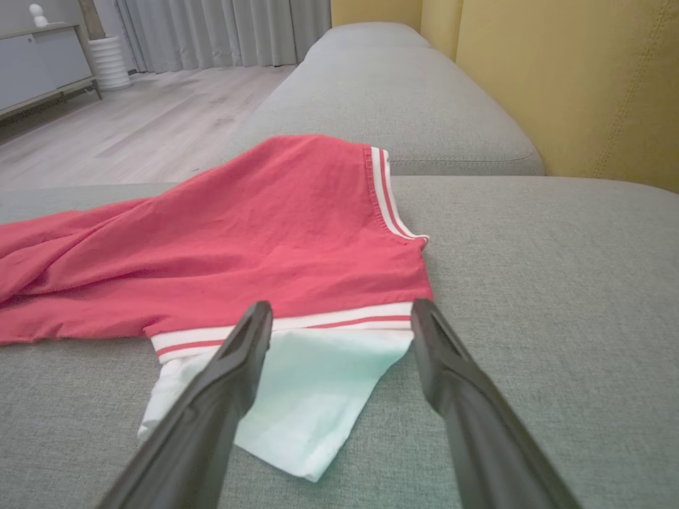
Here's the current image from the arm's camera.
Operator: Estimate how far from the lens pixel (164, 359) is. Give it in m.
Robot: It's roughly 0.184 meters from the lens.
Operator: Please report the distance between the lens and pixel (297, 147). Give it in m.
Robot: Close to 0.310 meters.
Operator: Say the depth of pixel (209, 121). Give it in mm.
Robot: About 1999 millimeters from the camera.
